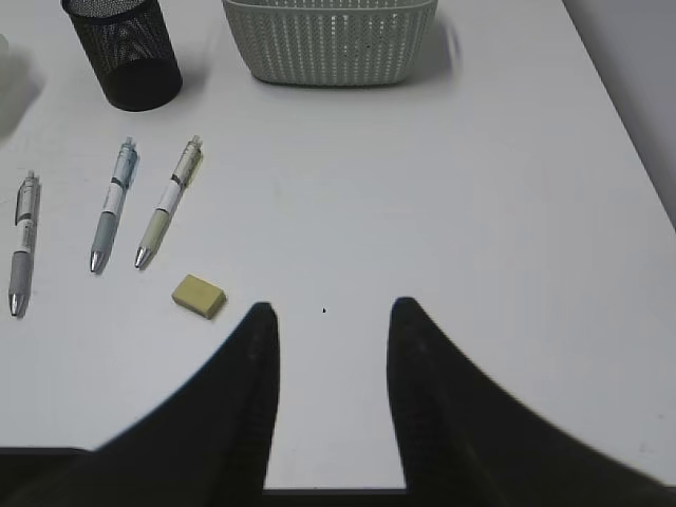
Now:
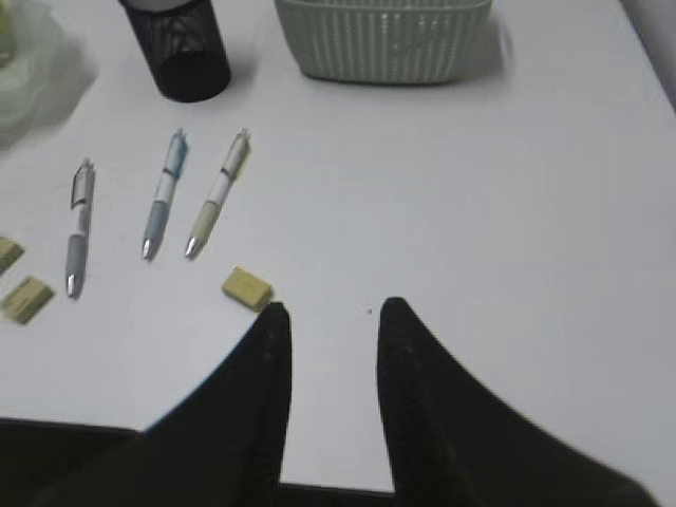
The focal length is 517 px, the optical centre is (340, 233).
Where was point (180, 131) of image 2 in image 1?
[129, 140]
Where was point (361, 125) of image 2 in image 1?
[315, 127]
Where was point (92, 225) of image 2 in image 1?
[37, 240]
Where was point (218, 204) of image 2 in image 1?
[168, 212]
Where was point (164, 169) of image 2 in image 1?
[112, 179]
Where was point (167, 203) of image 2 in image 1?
[116, 214]
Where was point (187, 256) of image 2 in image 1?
[137, 266]
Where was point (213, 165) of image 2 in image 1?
[164, 173]
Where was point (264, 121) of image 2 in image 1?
[216, 127]
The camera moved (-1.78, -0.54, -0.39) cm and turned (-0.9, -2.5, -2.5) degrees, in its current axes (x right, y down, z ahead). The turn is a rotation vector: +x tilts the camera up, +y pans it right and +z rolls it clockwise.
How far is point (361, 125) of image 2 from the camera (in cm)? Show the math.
Match in image 1: (315, 127)
Lens distortion: small
Corrected for the turn = (315, 127) rotated by (0.9, 2.5, 2.5) degrees = (342, 118)
Disparity in x = 342 − 361 = -19 px
Pixels from centre = 342 − 340 = 2 px
Depth = (focal length × move right − pixels from centre × move ahead) / disparity = (517 × (-1.78) − 2 × (-0.39)) / (-19) = (-920.26 − (-0.78)) / (-19) = -919.48 / (-19) = 48.4 cm
